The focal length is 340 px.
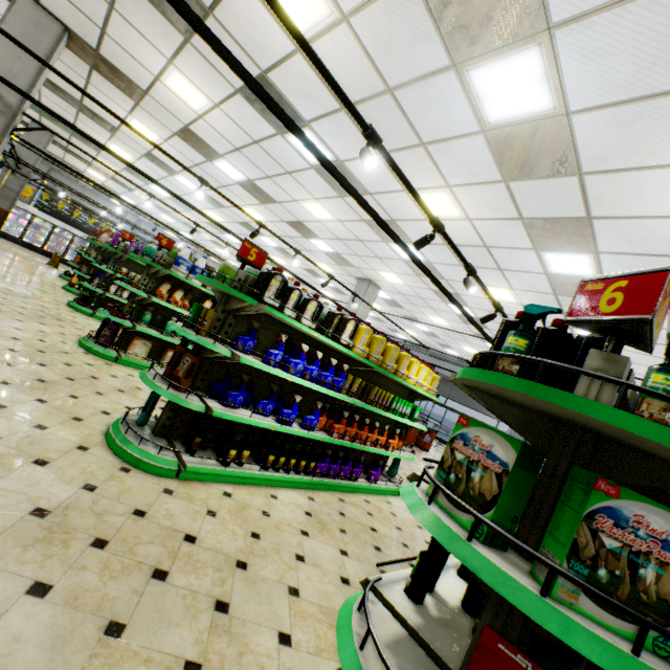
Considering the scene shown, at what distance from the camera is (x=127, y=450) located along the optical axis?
318 centimetres

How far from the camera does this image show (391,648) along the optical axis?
1366mm

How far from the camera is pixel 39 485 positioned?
239 cm

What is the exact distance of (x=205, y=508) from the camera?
3.05 m

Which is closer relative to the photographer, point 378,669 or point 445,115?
point 378,669

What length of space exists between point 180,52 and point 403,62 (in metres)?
3.76

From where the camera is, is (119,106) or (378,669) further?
(119,106)

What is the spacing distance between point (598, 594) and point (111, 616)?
2.20m

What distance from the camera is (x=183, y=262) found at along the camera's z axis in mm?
6426

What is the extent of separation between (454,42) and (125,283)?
6343 mm

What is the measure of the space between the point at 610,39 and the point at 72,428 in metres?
5.88

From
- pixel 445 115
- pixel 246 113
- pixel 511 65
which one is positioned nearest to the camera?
pixel 511 65

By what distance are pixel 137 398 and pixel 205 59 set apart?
520 centimetres

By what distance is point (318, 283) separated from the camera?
55.6 ft

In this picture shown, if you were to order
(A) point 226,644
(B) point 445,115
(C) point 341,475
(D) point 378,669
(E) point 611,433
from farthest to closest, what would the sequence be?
(C) point 341,475, (B) point 445,115, (A) point 226,644, (D) point 378,669, (E) point 611,433

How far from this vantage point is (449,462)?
1.44 m

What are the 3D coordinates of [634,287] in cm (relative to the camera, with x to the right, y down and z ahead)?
(114, -18, 127)

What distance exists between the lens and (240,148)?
7.25 m

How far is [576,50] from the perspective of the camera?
114 inches

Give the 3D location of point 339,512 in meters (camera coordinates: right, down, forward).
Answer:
(0.06, 2.27, 4.29)

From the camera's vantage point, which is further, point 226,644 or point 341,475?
point 341,475

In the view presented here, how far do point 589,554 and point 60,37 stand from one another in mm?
9610

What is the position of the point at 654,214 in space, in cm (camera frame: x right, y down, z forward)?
(390, -147, 409)
